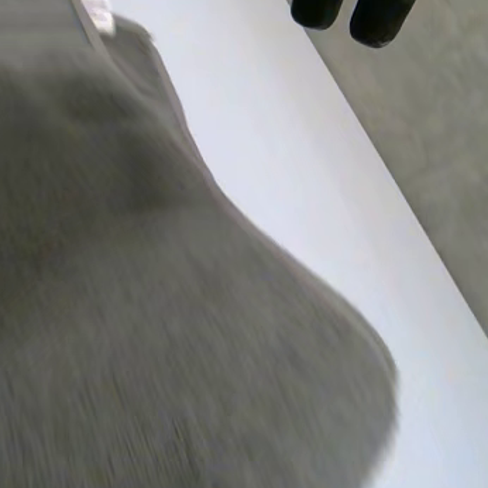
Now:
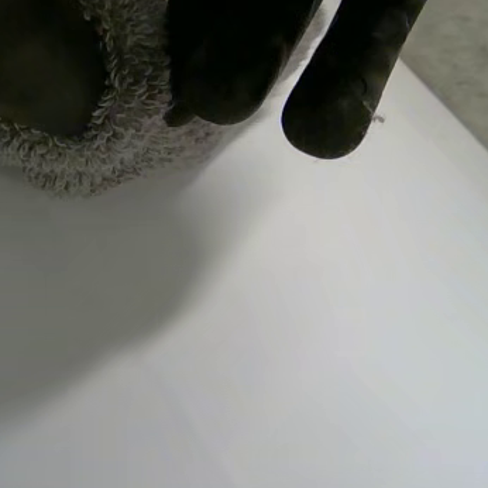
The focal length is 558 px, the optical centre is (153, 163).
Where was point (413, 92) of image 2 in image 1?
out of view
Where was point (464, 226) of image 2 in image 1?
out of view
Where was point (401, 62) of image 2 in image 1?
[480, 329]
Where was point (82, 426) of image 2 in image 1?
out of view
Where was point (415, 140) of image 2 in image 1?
[481, 465]
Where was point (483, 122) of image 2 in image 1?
out of view
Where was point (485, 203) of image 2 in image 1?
out of view
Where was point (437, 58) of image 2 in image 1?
out of view
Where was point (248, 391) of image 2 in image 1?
out of view
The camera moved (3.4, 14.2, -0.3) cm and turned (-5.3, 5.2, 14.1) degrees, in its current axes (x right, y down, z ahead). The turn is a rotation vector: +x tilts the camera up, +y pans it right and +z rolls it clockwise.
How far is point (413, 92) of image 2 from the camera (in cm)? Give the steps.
In image 1: out of view, so can't triangulate
Depth ≈ 53.9 cm
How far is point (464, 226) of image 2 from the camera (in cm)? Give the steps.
In image 1: out of view, so can't triangulate
Depth ≈ 37.6 cm
